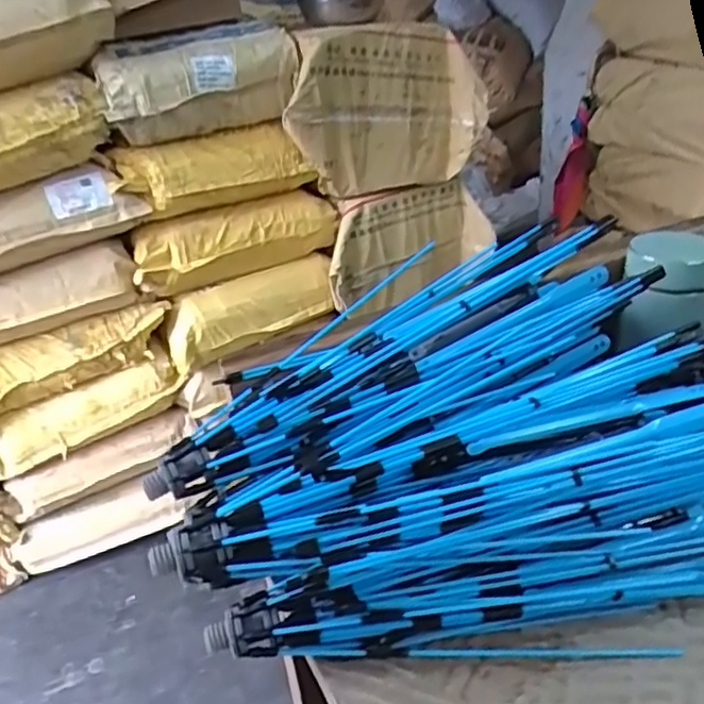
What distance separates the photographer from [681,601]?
14.12 inches

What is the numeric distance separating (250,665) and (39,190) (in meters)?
0.91

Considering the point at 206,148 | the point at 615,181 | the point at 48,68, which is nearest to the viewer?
the point at 48,68

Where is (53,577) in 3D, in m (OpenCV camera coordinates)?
(-0.611, 0.463, 1.392)

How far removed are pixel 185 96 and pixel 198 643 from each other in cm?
98.6

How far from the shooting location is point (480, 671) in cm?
33.5

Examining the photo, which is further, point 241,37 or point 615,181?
point 615,181

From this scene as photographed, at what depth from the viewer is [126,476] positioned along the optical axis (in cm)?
139.9

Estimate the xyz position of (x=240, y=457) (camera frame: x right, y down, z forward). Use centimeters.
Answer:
(-5.8, 5.6, 35.8)

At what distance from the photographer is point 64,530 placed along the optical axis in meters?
1.38

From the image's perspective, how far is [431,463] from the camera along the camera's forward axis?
1.174ft

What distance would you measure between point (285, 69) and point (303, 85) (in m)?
0.12

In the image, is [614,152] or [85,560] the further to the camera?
[614,152]

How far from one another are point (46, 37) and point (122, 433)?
2.404 ft

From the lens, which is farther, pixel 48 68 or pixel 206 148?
pixel 206 148

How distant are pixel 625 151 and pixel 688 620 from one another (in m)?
1.95

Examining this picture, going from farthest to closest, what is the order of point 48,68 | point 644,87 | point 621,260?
1. point 644,87
2. point 48,68
3. point 621,260

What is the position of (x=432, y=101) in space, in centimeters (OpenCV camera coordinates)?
(16.4, -51.3, 139.2)

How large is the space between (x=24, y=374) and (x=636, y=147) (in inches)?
69.77

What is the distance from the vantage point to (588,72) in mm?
2025

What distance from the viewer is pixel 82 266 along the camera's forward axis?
1.25 meters

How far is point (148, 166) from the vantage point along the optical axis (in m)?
1.21

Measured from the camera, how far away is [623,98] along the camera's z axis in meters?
1.94
